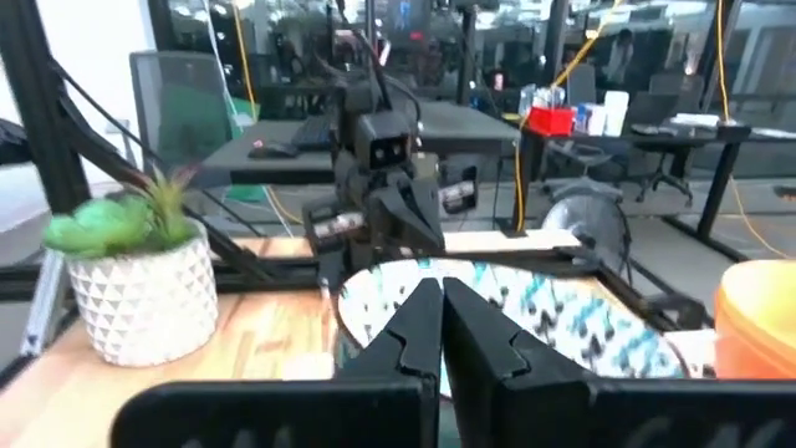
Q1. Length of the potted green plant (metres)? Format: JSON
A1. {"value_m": 0.187}

